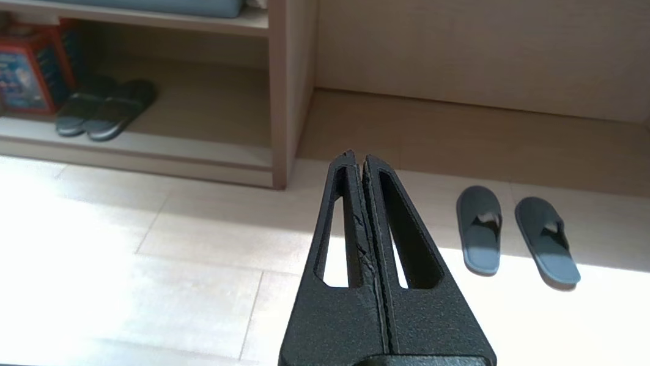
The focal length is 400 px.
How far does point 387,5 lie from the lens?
1.199 metres

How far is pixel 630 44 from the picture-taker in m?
1.171

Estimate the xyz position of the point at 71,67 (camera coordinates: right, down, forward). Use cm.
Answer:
(-73.4, -33.5, 114.1)

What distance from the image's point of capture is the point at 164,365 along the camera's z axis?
709 millimetres

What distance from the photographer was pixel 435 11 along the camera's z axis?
46.87 inches

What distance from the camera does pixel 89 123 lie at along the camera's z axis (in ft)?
3.383

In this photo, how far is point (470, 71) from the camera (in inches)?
51.08

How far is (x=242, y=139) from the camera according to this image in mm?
1069

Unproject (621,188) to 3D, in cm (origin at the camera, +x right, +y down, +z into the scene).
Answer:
(84.3, 1.5, 109.8)

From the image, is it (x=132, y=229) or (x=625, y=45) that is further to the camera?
(x=625, y=45)

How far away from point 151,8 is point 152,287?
56.3cm

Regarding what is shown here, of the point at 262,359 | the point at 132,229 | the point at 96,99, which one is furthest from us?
the point at 96,99

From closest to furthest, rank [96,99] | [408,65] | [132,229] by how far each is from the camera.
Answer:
[132,229] < [96,99] < [408,65]

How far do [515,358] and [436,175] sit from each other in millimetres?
511

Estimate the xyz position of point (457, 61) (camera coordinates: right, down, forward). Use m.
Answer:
(0.433, -0.398, 1.280)

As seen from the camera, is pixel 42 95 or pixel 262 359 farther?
pixel 42 95

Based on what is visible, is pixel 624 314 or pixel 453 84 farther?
pixel 453 84

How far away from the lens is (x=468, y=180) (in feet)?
3.609

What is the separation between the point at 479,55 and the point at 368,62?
35.7cm

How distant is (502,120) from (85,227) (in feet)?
4.131

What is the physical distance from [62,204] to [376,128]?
885mm

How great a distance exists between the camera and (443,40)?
124.4 centimetres

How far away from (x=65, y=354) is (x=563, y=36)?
58.79 inches
